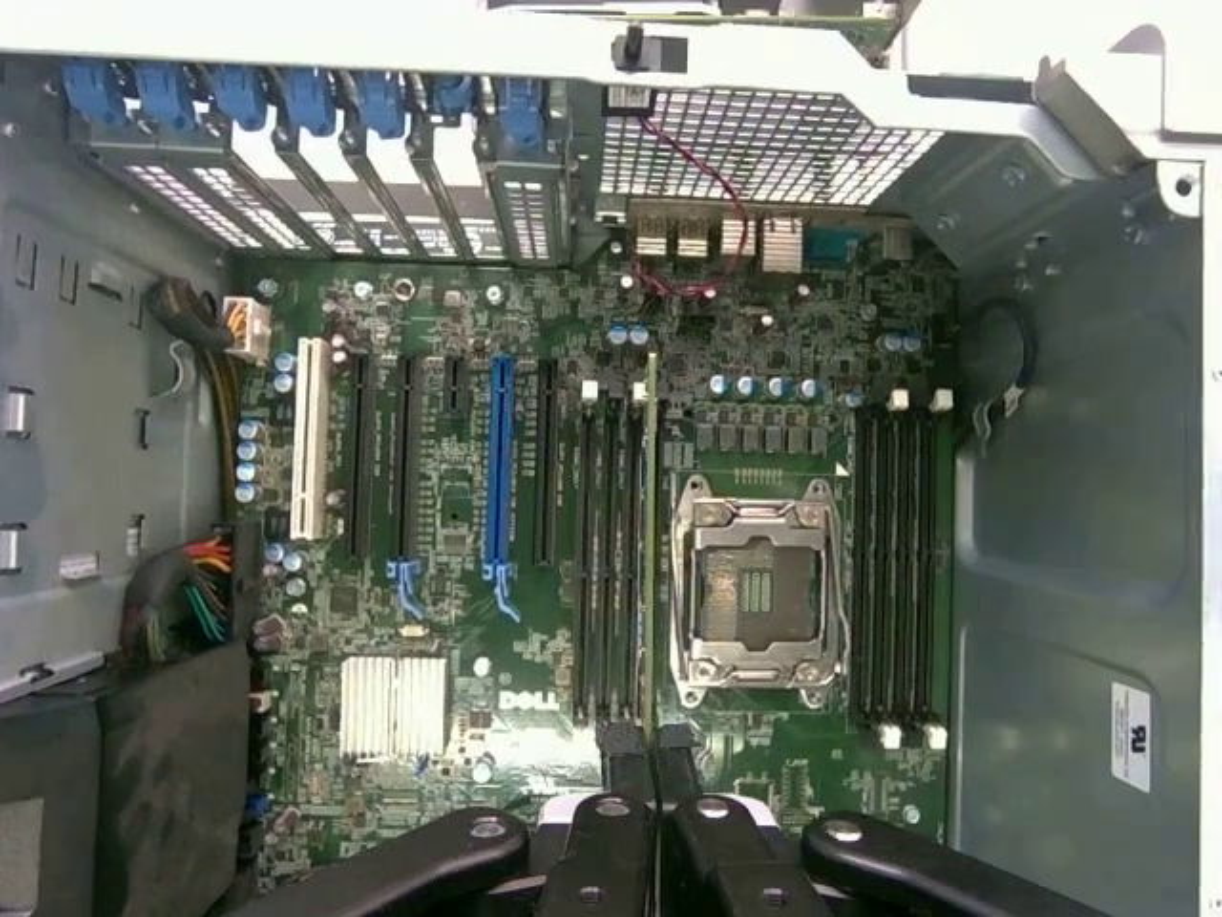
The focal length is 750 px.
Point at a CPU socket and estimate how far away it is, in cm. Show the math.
Position in the image: (757, 606)
Endpoints: (758, 501), (758, 686)
Size in pixels = 686 - 501 = 185 px
Physical size ≈ 8.2 cm
Distance from the camera = focal length × physical size / size in pixels = 750 × 8.2 / 185 = 33.2 cm
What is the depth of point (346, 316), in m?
0.332
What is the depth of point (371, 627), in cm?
32.8
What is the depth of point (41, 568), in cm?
21.9
